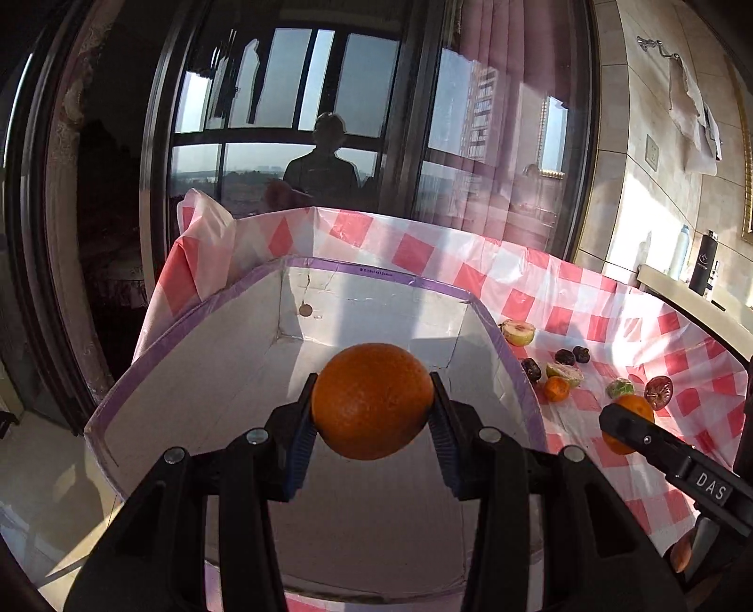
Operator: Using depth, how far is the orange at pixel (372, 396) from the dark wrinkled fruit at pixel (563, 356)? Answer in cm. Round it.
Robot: Looks like 47 cm.
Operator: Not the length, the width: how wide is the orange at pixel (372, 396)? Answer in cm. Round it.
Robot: The orange at pixel (372, 396): about 4 cm.
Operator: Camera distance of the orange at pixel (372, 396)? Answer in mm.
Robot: That's 90 mm.
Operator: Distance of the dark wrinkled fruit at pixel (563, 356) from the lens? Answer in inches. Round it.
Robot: I'd say 17 in.
